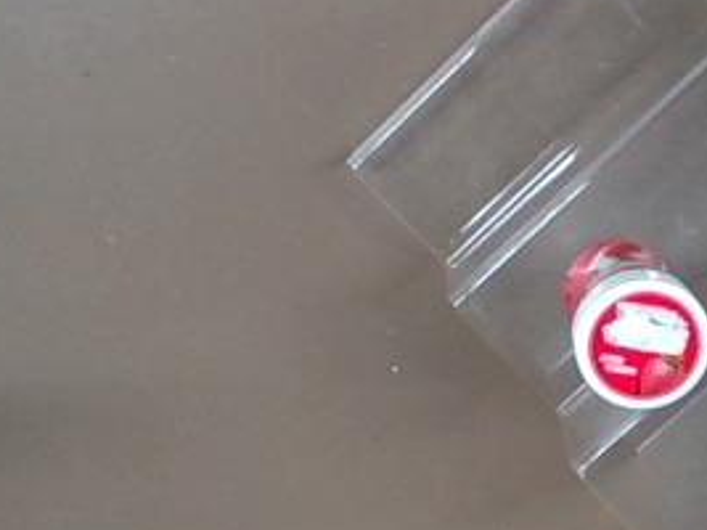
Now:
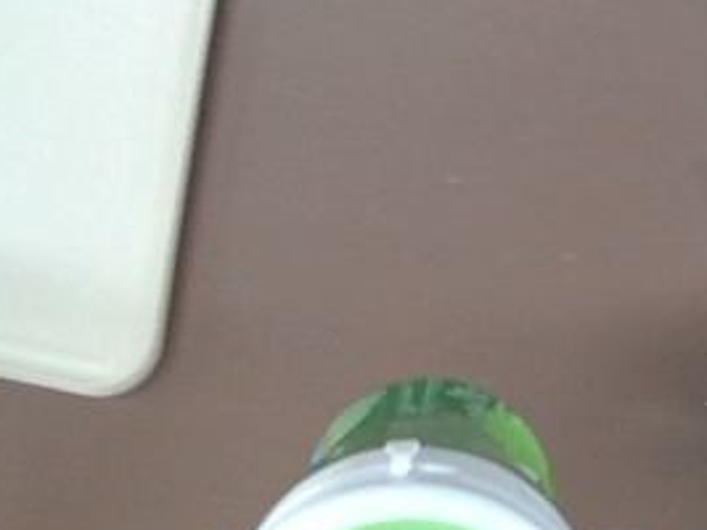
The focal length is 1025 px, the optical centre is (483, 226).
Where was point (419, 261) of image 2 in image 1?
[106, 314]
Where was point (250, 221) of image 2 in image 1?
out of view
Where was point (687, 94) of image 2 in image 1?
[282, 113]
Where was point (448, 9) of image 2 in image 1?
[59, 97]
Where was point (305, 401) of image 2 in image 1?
[51, 456]
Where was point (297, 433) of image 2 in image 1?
[54, 485]
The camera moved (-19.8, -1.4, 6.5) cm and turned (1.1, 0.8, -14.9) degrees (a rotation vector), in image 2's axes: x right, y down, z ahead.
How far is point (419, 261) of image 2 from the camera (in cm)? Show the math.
In image 1: (106, 314)
Lens distortion: small
Without the rotation = (106, 314) rotated by (-1.1, -0.8, 14.9) degrees = (77, 232)
Parallax in x = 77 - 419 = -342 px
Pixels from centre = 77 - 483 = -406 px
Depth = (focal length × move right - pixels from centre × move ahead) / parallax = (1025 × (-19.8) - (-406) × 6.5) / (-342) = (-20295 - (-2639)) / (-342) = -17656 / (-342) = 51.6 cm
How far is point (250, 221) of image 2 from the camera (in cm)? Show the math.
In image 1: out of view, so can't triangulate
Estimated depth ≈ 51.0 cm
